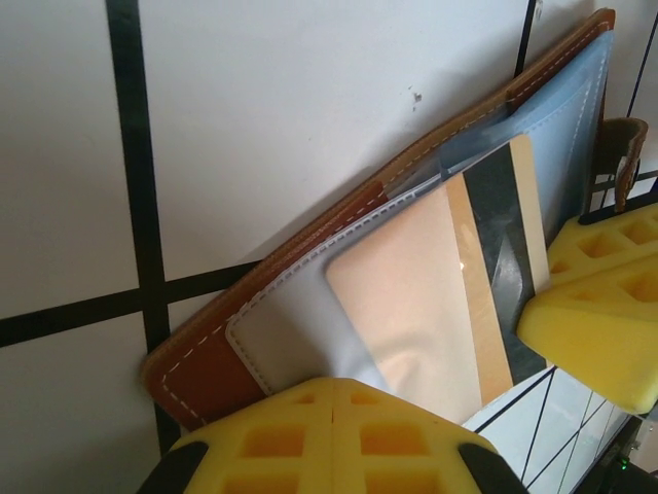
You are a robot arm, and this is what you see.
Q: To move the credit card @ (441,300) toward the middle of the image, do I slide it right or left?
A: left
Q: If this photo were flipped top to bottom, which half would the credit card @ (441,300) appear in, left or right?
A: right
